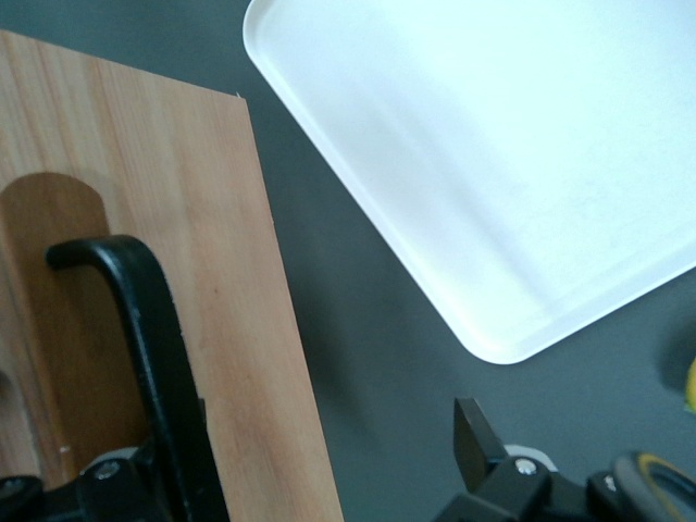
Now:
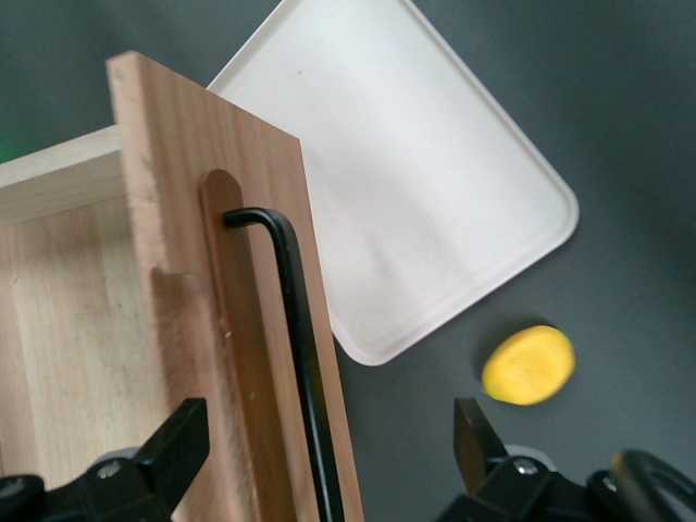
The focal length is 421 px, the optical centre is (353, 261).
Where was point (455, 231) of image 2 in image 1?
[636, 171]
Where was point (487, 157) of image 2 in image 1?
out of view
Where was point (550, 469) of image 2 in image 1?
on the gripper
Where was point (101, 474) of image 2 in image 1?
on the gripper
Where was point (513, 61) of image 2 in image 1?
out of view
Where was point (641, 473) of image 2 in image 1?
on the gripper
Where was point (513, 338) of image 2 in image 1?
out of view
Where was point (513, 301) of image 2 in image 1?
out of view
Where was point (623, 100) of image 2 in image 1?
out of view
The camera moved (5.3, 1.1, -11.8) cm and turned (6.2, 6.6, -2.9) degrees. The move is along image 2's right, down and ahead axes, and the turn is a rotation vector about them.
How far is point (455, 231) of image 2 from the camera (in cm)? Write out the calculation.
In image 1: (636, 171)
Lens distortion: small
Without the rotation = (636, 171) rotated by (-6.2, -6.6, 2.9) degrees = (570, 234)
Shift in x = 570 - 455 = 115 px
Pixels from centre = 570 - 353 = 217 px
Depth = (focal length * move right - pixels from centre * move ahead) / shift = (421 * 5.3 - 217 * (-11.8)) / 115 = (2231.3 - (-2560.6)) / 115 = 4791.9 / 115 = 41.7 cm
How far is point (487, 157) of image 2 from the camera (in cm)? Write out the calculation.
In image 1: out of view, so can't triangulate
Depth by eye ~ 39.6 cm
